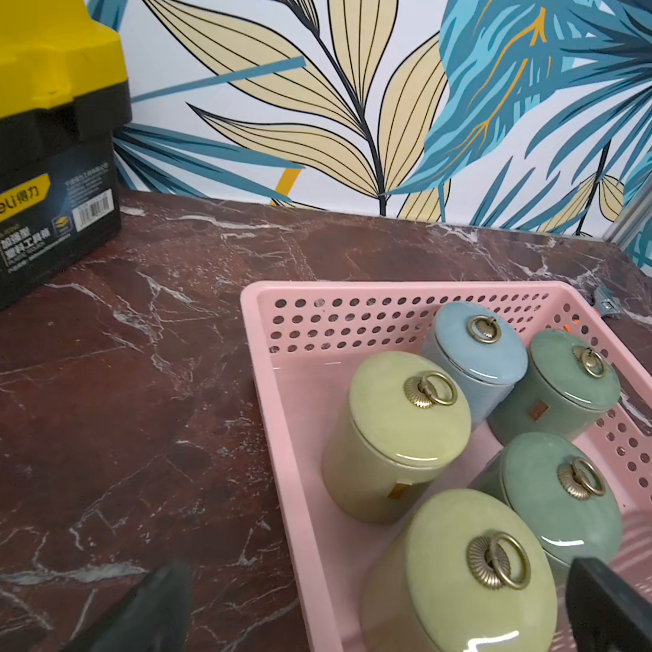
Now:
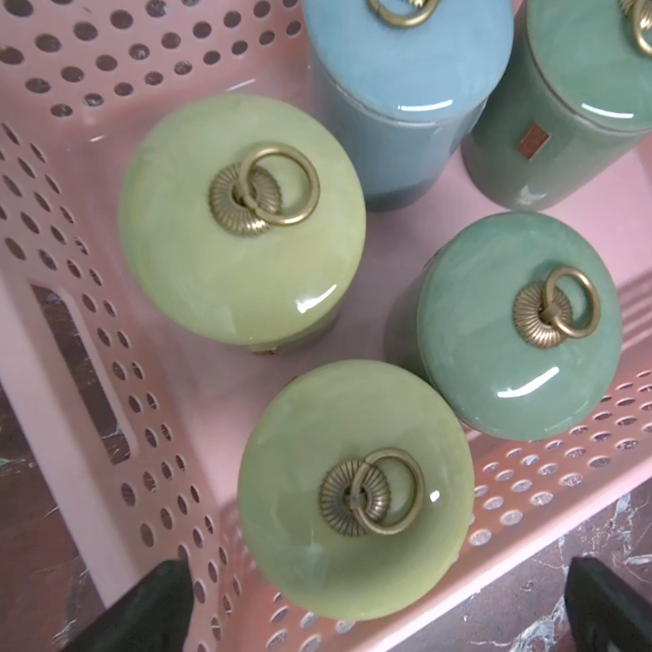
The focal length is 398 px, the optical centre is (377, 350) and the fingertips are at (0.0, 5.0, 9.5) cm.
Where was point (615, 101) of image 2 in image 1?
[581, 394]
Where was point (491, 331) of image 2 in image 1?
[547, 484]
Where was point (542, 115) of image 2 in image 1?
[544, 396]
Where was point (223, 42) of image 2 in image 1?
[380, 337]
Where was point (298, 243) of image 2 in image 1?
[447, 414]
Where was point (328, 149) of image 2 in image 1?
[456, 381]
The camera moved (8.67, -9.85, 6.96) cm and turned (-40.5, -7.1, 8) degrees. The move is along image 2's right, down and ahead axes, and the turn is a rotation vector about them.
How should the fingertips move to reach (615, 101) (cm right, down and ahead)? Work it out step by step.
Same point in image 1: (581, 394)
Lens distortion: small, but non-square pixels can throw off triangulation
Depth by eye ≈ 15.4 cm
Right of the camera ≈ 9.2 cm
Down from the camera ≈ -9.0 cm
From the fingertips = (right, down, depth) − fingertips = (9.2, -9.0, 15.4) − (0.0, 5.0, 9.5) = (9.2, -14.0, 5.9) cm
Between the fingers? no
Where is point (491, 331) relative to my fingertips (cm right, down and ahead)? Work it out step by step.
Same point in image 1: (547, 484)
Lens distortion: small, but non-square pixels can throw off triangulation
Depth by eye ≈ 13.6 cm
Right of the camera = (x − centre x) × depth / focal length = (491 − 377) × 13.6 / 398 = 3.9 cm
Down from the camera = (y − centre y) × depth / focal length = (331 − 350) × 13.6 / 398 = -0.6 cm
From the fingertips = (right, down, depth) − fingertips = (3.9, -0.6, 13.6) − (0.0, 5.0, 9.5) = (3.9, -5.6, 4.1) cm
Between the fingers? no
